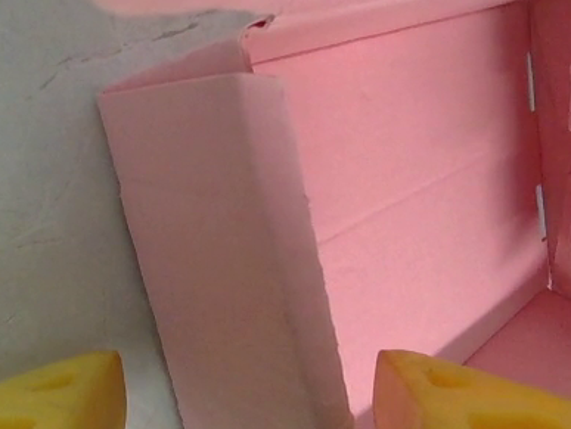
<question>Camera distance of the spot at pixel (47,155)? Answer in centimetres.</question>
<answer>The depth is 8.9 cm.</answer>
